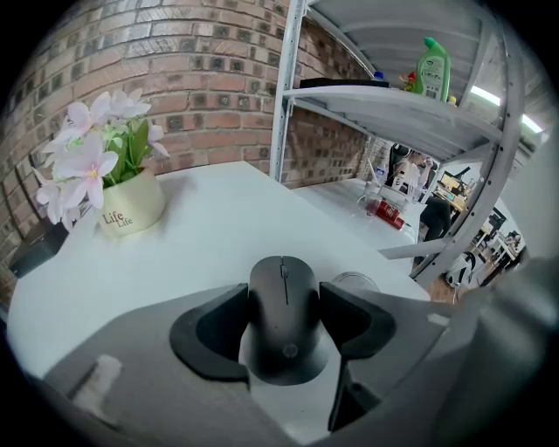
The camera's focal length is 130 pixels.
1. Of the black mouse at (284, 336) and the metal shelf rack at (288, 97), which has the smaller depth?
Looks like the black mouse.
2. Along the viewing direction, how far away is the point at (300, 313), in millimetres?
The depth is 79 mm.
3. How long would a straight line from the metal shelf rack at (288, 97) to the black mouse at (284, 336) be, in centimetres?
55.8 cm
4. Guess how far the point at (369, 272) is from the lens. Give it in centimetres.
About 13.9 cm from the camera.
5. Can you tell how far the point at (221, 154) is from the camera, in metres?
The depth is 0.401 m.
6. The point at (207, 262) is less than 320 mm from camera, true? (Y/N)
Y
